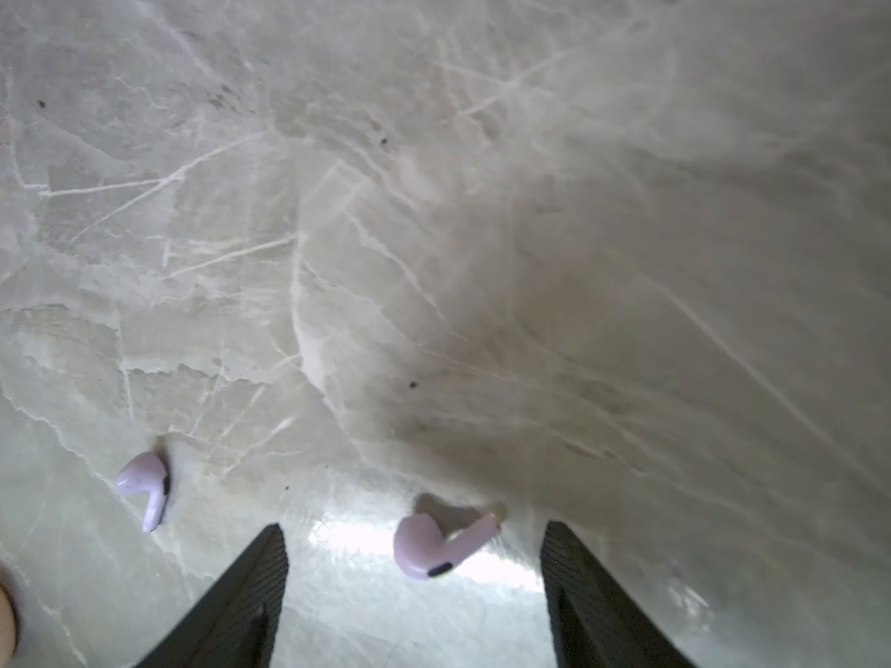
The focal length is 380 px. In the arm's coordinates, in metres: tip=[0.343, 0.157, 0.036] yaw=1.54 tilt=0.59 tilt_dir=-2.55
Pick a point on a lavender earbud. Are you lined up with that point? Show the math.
Lavender earbud: at (143, 474)
Spot straight below the gripper: (438, 504)
Offset right in the image ~ -0.121 m
Offset up in the image ~ -0.004 m
Image right, in the arm's axes = (cos(yaw), sin(yaw)) = (cos(1.54), sin(1.54)) = (0.031, 1.000)
Image up, in the arm's axes = (-sin(yaw), cos(yaw)) = (-1.000, 0.031)
Move = offset right * image right + offset up * image up = -0.121 * (0.031, 1.000) + (-0.004) * (-1.000, 0.031) = (0.000, -0.121) m
New position = tip + move = (0.343, 0.157) + (0.000, -0.121) = (0.343, 0.036) m
Length of the move = sqrt(0.000**2 + (-0.121)**2) = 0.121 m
Lined up (within 0.02 m)? 0.121 >= 0.02, so no
